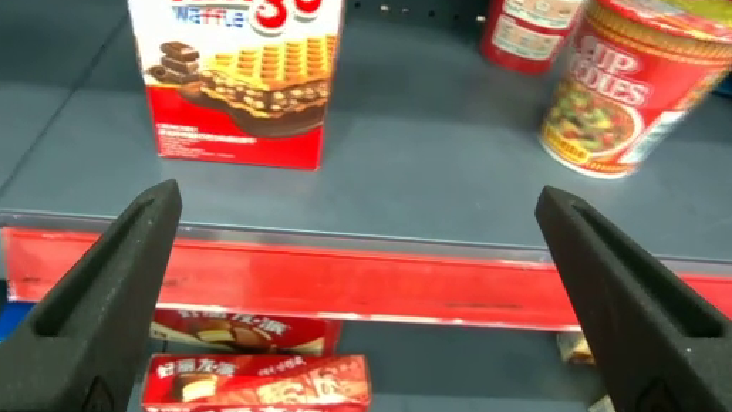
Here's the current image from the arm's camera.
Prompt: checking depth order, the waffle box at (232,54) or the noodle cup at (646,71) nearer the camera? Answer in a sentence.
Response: When the waffle box at (232,54) and the noodle cup at (646,71) are compared by distance to the camera, the closer is the waffle box.

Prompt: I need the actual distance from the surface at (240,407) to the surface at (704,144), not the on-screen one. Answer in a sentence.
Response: The estimated distance from the surface at (704,144) to the surface at (240,407) is 20.3 in.

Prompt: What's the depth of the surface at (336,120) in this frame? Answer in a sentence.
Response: The distance between the camera and the surface at (336,120) comes out to 13.5 in.

